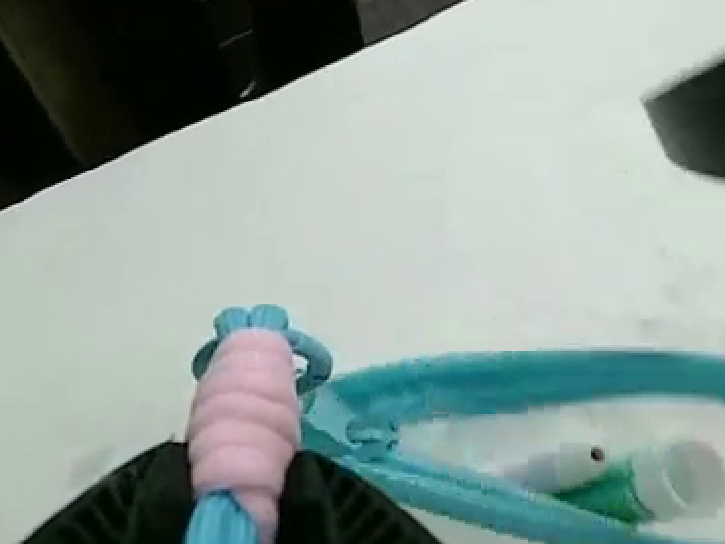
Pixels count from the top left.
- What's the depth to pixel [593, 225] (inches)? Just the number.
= 19.2
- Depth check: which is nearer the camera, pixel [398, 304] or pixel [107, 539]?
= pixel [107, 539]
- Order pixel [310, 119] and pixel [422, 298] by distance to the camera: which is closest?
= pixel [422, 298]
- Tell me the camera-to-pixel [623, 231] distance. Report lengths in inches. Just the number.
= 18.9
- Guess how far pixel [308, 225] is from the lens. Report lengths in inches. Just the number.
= 21.1
